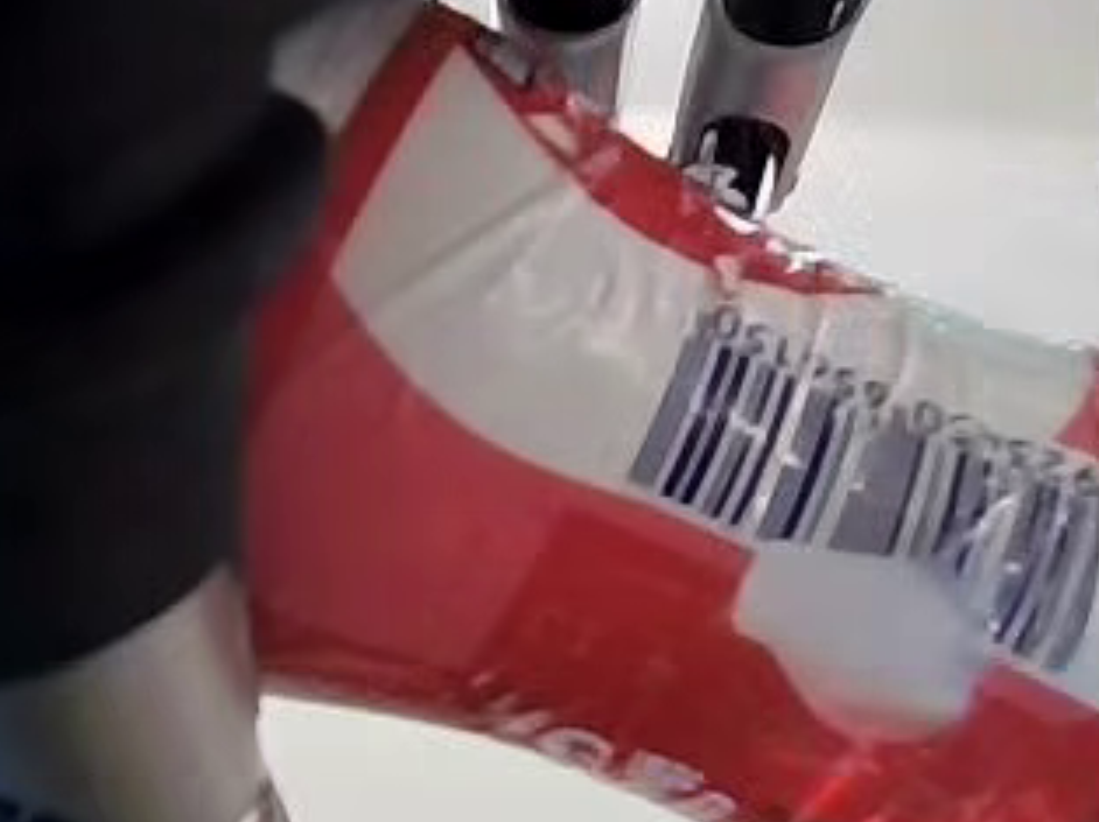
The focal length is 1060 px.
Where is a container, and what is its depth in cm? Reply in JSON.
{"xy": [705, 561], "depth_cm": 8.6}
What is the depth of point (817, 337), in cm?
9.0
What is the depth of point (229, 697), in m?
0.075
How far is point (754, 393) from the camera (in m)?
0.087
